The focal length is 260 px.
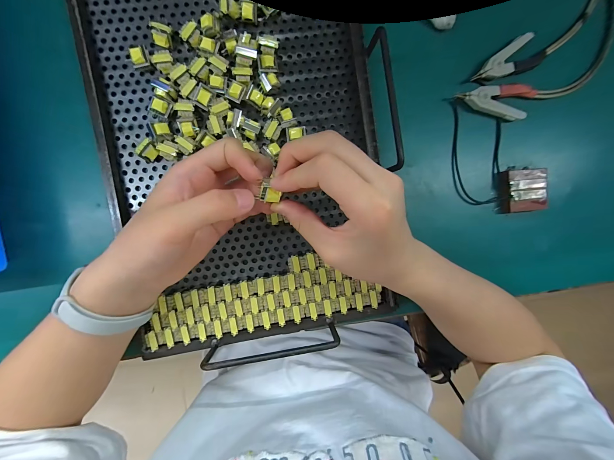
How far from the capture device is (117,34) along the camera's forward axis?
0.258 meters

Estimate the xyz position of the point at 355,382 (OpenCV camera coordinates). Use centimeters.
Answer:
(6.5, 20.5, 34.8)

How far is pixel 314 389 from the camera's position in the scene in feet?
1.181

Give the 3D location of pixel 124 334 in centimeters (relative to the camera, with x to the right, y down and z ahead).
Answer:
(-15.6, 8.9, 22.1)

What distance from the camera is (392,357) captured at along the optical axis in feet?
1.375

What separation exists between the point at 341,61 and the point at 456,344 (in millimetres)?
333

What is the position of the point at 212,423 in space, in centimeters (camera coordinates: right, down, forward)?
(-10.7, 21.9, 29.3)

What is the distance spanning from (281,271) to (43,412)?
0.228m

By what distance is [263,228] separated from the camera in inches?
11.08

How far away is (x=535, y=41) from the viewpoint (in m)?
0.291

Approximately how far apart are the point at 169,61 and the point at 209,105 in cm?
5.4

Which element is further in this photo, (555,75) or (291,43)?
(555,75)

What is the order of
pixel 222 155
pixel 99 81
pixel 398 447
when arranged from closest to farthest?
pixel 222 155 → pixel 398 447 → pixel 99 81

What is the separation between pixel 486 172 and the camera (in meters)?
0.305

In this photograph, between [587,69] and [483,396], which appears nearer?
[483,396]

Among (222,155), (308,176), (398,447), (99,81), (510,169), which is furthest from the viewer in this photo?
(510,169)

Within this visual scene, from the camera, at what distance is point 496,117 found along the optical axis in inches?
11.72

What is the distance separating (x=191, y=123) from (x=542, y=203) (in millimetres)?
392

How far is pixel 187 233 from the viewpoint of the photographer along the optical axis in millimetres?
165

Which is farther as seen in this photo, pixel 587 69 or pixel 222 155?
pixel 587 69

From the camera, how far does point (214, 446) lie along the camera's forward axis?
273 millimetres

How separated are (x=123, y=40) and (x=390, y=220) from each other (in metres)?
0.314

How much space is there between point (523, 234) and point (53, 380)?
0.501 meters
